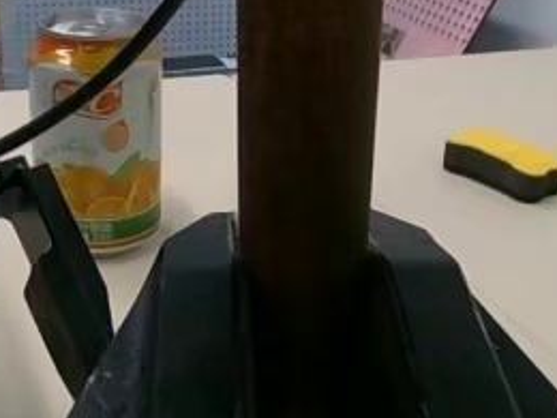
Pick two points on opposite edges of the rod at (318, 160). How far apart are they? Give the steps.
Actual size ≈ 1.2 cm
Endpoints: (241, 160), (371, 160)
Size in the image = 371 - 241 = 130 px
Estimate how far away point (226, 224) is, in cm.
8.8
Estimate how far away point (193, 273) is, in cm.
7.7
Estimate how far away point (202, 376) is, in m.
0.066
